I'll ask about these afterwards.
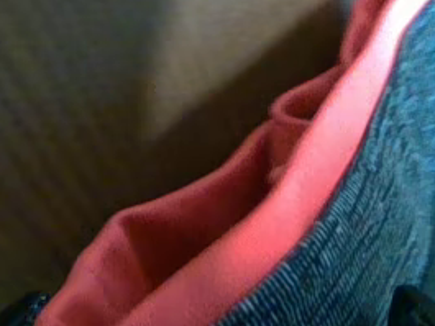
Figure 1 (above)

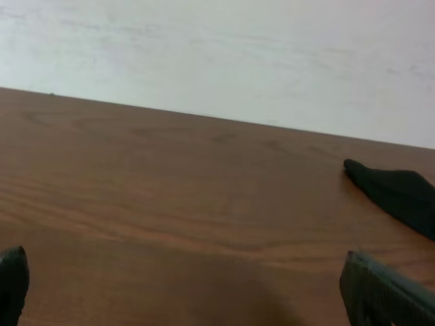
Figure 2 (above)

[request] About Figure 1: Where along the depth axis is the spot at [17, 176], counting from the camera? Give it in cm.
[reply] 10.3 centimetres
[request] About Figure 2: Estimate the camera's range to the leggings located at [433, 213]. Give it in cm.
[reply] 41.7 centimetres
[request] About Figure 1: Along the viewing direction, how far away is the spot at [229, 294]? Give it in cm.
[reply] 8.7 centimetres
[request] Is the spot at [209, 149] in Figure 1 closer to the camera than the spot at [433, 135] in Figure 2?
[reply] yes
